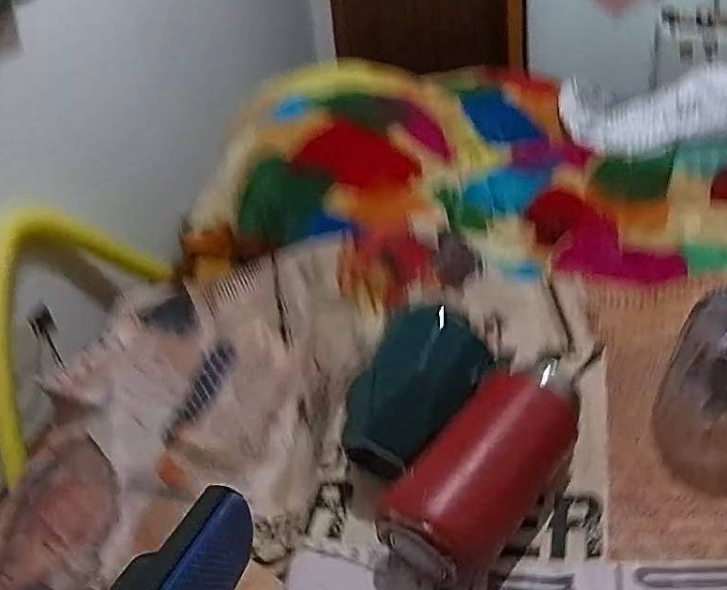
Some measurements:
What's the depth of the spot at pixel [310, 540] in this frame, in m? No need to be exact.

0.3

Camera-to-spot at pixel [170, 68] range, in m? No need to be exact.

1.7

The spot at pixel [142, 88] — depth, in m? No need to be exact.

1.5

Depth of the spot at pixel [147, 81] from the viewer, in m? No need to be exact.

1.6

